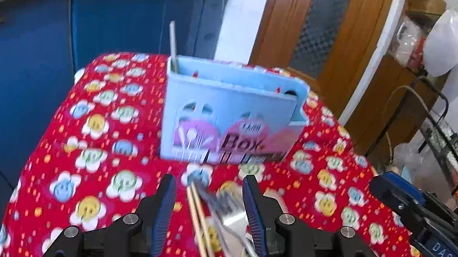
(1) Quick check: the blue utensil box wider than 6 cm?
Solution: yes
